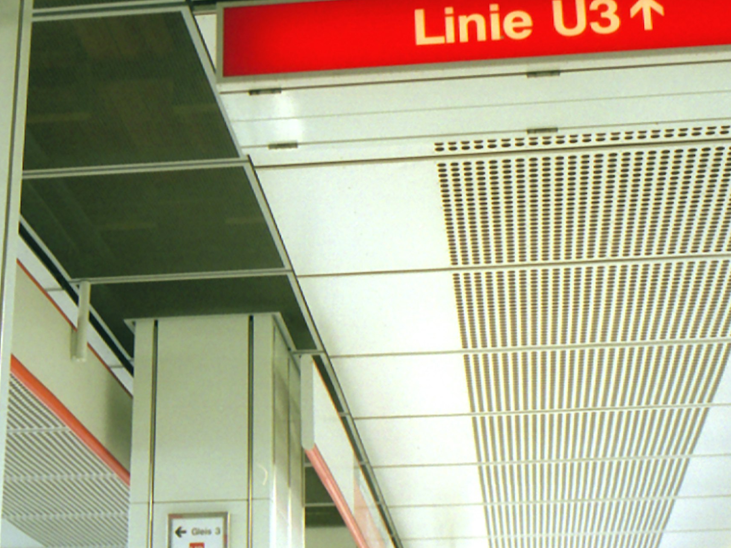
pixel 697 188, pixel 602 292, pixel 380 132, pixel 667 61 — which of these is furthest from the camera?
pixel 602 292

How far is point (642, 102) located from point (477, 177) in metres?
1.29

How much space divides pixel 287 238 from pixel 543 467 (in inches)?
161

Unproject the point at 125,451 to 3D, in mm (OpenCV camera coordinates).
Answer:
(-1428, 1061, 7867)

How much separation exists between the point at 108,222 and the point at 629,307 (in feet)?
8.89

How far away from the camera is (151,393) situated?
6.81 metres

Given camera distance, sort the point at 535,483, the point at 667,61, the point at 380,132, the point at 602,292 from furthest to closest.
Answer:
1. the point at 535,483
2. the point at 602,292
3. the point at 380,132
4. the point at 667,61

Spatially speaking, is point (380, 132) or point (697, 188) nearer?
point (380, 132)

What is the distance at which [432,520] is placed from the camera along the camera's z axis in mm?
10836

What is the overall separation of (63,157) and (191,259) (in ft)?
3.61

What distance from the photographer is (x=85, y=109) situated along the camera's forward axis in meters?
4.98

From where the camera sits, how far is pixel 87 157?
17.5 ft

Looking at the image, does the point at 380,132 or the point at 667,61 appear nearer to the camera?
the point at 667,61

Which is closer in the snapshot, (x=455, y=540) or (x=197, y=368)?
(x=197, y=368)

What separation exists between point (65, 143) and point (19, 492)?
4.43 metres

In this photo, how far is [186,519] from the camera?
6.50 meters

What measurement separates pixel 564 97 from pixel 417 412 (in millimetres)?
5064

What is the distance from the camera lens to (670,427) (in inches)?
346

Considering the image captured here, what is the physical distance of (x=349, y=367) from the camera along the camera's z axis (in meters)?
7.63

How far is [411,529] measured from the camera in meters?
11.1

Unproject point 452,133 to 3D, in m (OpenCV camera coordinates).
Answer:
(0.26, -0.42, 4.01)

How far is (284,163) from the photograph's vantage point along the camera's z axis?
5.33 metres

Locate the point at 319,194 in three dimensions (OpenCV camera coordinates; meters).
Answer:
(-0.20, -0.34, 5.64)
